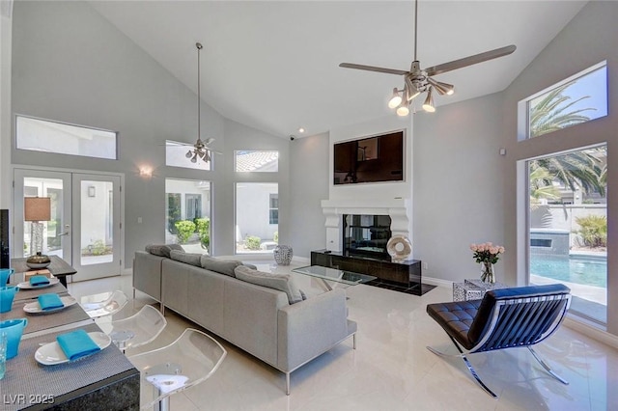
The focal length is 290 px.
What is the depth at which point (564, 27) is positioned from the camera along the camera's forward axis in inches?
136

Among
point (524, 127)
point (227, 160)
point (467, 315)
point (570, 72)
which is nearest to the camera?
point (467, 315)

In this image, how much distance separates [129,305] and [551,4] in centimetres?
645

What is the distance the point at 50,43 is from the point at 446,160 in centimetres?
719

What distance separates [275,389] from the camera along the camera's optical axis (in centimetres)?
223

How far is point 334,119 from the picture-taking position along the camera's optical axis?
6.18 m

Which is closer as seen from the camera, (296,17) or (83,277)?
(296,17)

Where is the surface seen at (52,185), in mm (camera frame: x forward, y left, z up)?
(5031, 4524, 349)

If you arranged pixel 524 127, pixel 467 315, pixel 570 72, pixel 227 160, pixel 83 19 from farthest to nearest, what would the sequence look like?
1. pixel 227 160
2. pixel 83 19
3. pixel 524 127
4. pixel 570 72
5. pixel 467 315

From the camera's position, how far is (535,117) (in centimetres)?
408

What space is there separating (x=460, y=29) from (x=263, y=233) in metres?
5.99

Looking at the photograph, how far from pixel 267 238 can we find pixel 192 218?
198cm

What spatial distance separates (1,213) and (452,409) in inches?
136

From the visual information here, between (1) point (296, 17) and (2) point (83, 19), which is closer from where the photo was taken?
(1) point (296, 17)

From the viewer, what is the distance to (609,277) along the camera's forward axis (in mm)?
2969

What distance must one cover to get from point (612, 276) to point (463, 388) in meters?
2.15

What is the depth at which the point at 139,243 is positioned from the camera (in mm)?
5988

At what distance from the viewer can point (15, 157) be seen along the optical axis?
4.67m

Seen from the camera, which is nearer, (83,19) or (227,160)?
(83,19)

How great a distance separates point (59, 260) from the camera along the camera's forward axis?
11.6 ft

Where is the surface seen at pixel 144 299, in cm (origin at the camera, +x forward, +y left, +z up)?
(430, 248, -142)

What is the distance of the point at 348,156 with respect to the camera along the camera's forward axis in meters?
6.26

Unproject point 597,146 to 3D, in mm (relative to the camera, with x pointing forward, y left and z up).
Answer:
(3154, -3189, 657)
